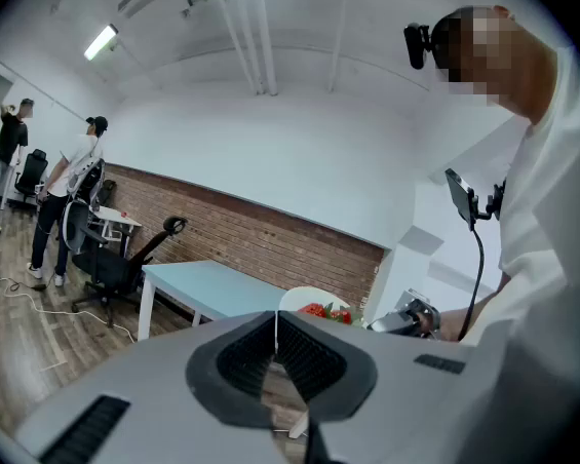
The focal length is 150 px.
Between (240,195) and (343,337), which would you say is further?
(240,195)

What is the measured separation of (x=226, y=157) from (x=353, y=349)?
5.631 feet

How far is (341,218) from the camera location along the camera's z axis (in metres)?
1.330

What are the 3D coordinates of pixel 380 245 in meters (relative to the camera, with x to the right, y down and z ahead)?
(0.829, 0.122, 1.327)

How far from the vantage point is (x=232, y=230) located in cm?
144.9

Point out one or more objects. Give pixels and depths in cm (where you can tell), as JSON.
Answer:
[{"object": "table", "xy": [205, 286], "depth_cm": 76.3}, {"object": "plate", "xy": [304, 297]}]

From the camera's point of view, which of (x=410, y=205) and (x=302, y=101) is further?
(x=302, y=101)

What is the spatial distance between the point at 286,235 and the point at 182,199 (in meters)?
1.243

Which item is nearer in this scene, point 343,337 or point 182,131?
point 343,337

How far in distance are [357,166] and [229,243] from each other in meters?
1.456

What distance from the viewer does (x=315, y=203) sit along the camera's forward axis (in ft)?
4.421

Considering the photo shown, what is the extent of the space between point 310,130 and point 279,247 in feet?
4.070

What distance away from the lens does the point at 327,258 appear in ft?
4.632

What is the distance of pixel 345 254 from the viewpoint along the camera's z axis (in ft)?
4.653

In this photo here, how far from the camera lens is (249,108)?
4.953 ft

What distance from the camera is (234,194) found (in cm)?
136.4

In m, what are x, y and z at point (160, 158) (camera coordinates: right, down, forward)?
(-1.556, -0.921, 1.437)

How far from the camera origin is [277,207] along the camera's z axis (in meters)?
1.342
